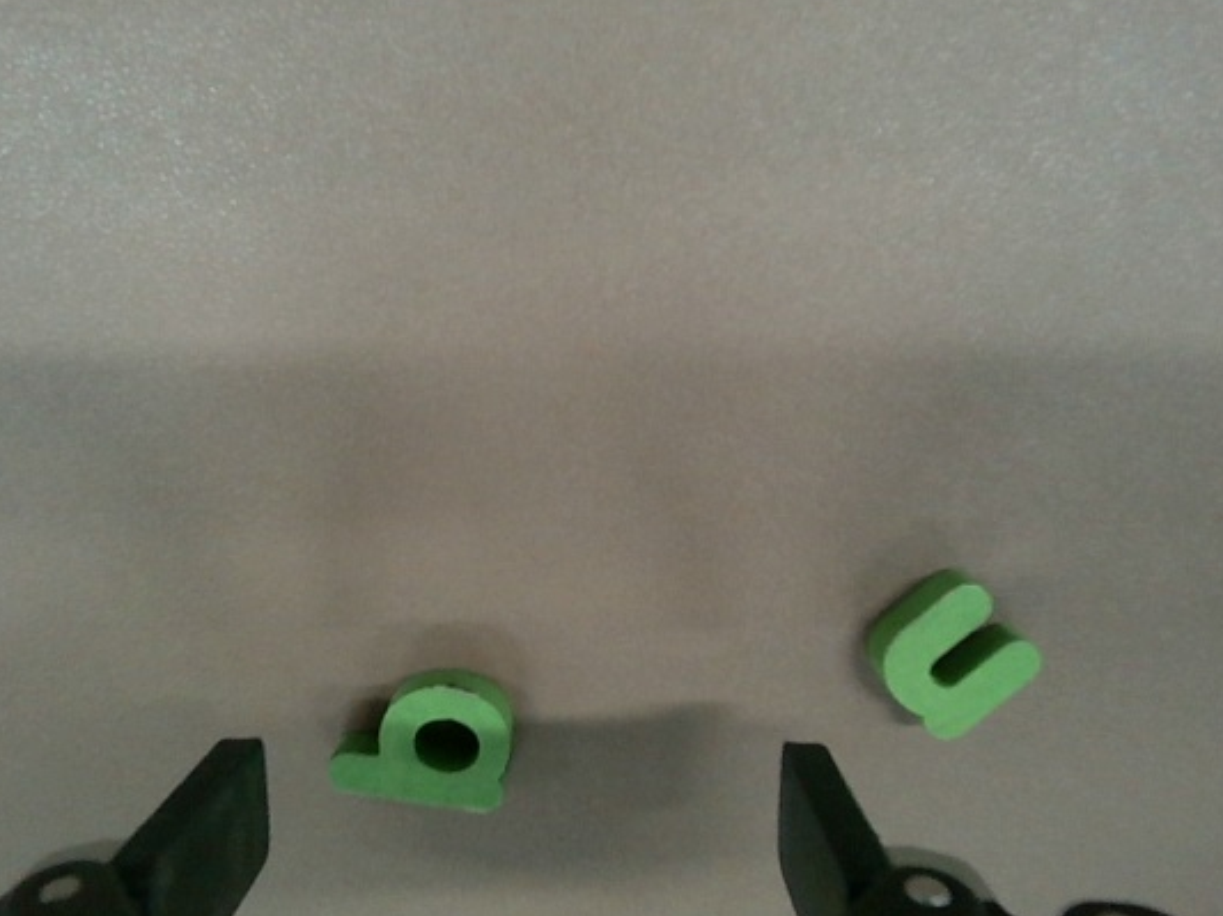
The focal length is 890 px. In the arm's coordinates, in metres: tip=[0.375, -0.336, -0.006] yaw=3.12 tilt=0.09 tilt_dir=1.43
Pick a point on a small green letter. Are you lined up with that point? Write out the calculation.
Small green letter: at (951, 664)
Where the gripper would land: (524, 782)
Offset right in the picture ≈ 0.079 m
Offset up in the picture ≈ 0.024 m
Picture right, in the arm's axes = (cos(yaw), sin(yaw)) = (cos(3.12), sin(3.12)) = (-1.000, 0.022)
Picture up, in the arm's axes = (-sin(yaw), cos(yaw)) = (-0.022, -1.000)
Move = offset right * picture right + offset up * picture up = 0.079 * (-1.000, 0.022) + 0.024 * (-0.022, -1.000) = (-0.080, -0.022) m
New position = tip + move = (0.375, -0.336) + (-0.080, -0.022) = (0.295, -0.358) m
Length of the move = sqrt((-0.080)^2 + (-0.022)^2) = 0.083 m
Lined up (within 0.02 m)? 0.083 >= 0.02, so no
